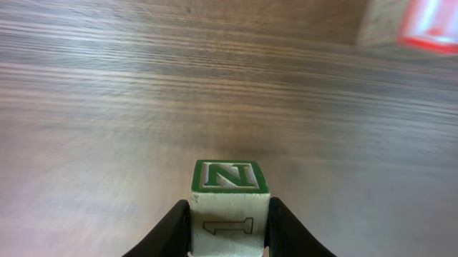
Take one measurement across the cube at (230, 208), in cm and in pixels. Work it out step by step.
Real size ≈ 2.9 cm
Edges: (190, 208), (268, 208)
Size in pixels = 268 - 190 = 78 px
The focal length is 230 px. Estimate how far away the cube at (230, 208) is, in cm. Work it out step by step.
Depth = focal length * real size / size in pixels = 230 * 2.9 / 78 = 8.6 cm
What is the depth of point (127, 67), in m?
0.12
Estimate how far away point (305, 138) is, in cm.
13.5
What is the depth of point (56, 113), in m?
0.12
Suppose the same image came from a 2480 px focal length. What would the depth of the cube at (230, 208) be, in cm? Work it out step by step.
Depth = focal length * real size / size in pixels = 2480 * 2.9 / 78 = 92.2 cm
